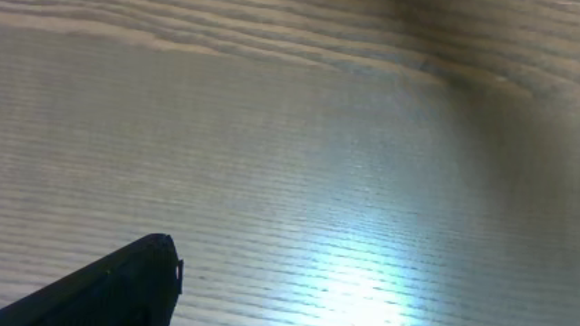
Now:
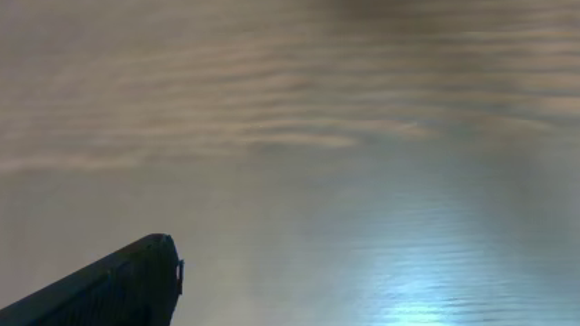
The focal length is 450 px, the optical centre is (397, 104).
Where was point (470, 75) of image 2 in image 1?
[566, 42]
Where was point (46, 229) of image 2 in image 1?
[86, 101]
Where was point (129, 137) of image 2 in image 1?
[201, 23]
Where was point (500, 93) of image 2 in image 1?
out of view
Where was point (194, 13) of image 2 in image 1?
out of view
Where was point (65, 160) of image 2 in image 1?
[123, 32]
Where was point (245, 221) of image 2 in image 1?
[310, 137]
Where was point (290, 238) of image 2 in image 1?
[354, 163]
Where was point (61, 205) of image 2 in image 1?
[109, 78]
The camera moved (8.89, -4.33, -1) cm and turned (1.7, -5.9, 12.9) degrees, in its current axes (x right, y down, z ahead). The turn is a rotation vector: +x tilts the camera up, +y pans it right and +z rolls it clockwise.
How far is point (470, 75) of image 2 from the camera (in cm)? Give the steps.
In image 1: (566, 42)
Lens distortion: small
With the camera's turn undone = (566, 42) rotated by (-1.7, 5.9, -12.9) degrees = (602, 10)
Shift in x = 602 − 470 = 132 px
Pixels from centre = 602 − 397 = 205 px
Depth = (focal length × move right − pixels from centre × move ahead) / shift = (450 × 8.89 − 205 × (-1)) / 132 = (4000.5 − (-205)) / 132 = 4205.5 / 132 = 31.9 cm
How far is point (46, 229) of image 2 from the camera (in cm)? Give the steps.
In image 1: (86, 101)
Lens distortion: too large to triangulate
Depth ≈ 33.3 cm
